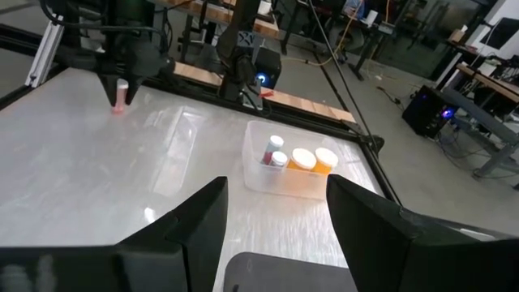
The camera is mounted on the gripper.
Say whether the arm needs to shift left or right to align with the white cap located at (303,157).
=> From what I can see, right.
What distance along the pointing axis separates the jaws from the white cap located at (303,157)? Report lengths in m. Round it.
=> About 0.32 meters, forward only.
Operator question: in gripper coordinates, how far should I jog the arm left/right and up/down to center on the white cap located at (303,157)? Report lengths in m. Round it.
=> The gripper should go 0.07 meters to the right and 0.12 meters down.
